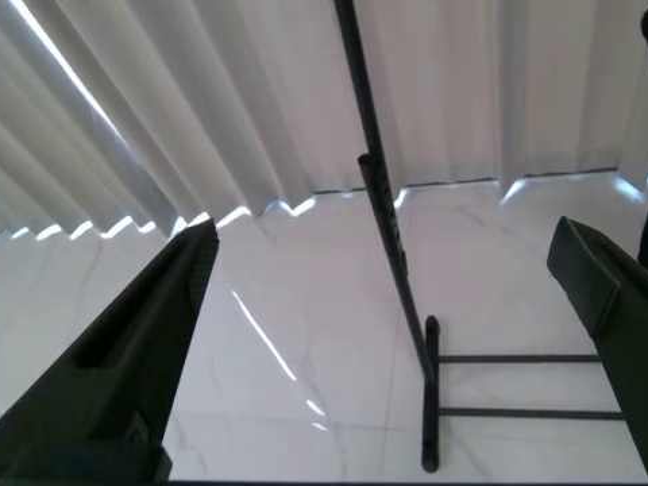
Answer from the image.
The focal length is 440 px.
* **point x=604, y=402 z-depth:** 972 mm
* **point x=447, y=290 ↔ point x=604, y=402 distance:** 492 mm
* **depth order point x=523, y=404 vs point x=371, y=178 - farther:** point x=523, y=404
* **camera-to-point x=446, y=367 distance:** 1146 mm
